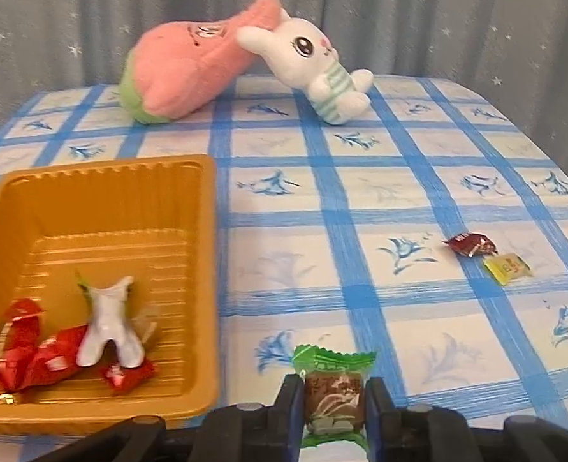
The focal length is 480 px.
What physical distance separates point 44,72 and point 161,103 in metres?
0.429

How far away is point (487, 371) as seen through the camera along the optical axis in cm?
31.6

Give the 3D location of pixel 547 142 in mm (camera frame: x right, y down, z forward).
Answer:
(668, -240, 1074)

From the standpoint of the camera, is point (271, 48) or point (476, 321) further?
point (271, 48)

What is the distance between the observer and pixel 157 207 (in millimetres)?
437

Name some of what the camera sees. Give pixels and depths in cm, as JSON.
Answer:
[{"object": "orange tray", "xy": [51, 200], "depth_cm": 42.1}, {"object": "green-wrapped candy", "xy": [334, 393], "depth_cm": 13.4}, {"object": "white wrapper", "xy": [111, 324], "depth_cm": 30.7}]

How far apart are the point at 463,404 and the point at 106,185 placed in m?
0.355

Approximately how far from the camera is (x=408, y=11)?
2.716 ft

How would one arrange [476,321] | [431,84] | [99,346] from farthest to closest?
[431,84] → [476,321] → [99,346]

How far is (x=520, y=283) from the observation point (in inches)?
15.52

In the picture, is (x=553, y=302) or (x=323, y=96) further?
(x=323, y=96)

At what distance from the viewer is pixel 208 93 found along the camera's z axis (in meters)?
0.624

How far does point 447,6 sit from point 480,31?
9.3 cm

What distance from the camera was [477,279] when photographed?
1.307 ft

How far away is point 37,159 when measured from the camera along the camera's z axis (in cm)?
56.5

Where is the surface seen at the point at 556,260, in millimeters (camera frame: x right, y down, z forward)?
(271, 26, 421)

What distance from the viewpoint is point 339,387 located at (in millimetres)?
136

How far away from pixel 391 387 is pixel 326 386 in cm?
19.3
